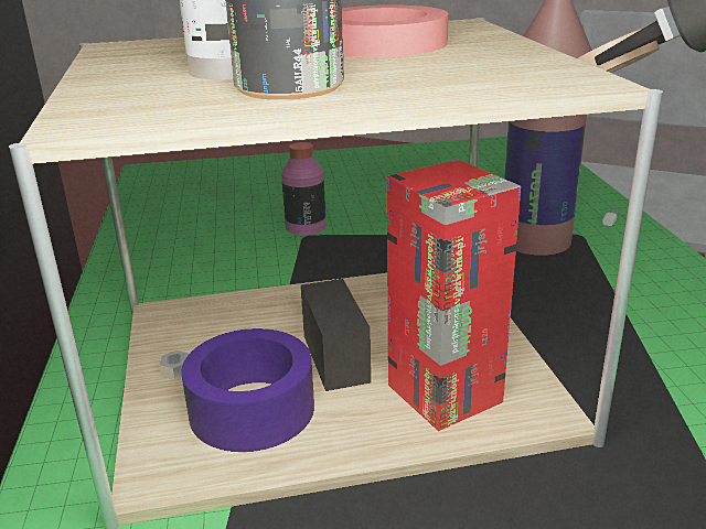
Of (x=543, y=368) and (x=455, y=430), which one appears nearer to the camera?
(x=455, y=430)

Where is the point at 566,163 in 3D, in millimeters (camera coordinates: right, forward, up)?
(245, 842, 116)

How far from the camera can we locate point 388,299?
606 mm

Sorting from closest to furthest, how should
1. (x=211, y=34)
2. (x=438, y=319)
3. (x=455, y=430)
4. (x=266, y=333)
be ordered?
(x=211, y=34)
(x=438, y=319)
(x=455, y=430)
(x=266, y=333)

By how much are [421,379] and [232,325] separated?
0.781 feet

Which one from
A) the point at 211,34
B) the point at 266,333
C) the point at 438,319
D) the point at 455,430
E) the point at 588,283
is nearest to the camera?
the point at 211,34

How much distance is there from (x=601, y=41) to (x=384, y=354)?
4.664 feet

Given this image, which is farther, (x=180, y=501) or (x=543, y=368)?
(x=543, y=368)

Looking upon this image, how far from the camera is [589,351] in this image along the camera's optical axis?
0.707 m

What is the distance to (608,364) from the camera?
55.1 centimetres

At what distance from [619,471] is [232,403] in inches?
11.85

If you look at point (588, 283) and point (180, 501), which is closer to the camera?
point (180, 501)

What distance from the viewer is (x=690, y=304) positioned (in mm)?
779

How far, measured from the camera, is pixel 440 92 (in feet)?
1.555

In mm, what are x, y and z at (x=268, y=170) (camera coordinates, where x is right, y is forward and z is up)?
(-137, 1192, 154)

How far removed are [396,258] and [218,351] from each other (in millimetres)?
176

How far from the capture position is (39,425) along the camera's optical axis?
0.630m

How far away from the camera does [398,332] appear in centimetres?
60.6

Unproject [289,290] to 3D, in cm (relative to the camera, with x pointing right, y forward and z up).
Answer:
(-7.0, 80.9, -2.9)

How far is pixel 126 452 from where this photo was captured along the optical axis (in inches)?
22.87

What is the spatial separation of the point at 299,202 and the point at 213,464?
17.54 inches

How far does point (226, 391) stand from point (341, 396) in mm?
113

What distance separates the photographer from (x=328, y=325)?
63.1cm
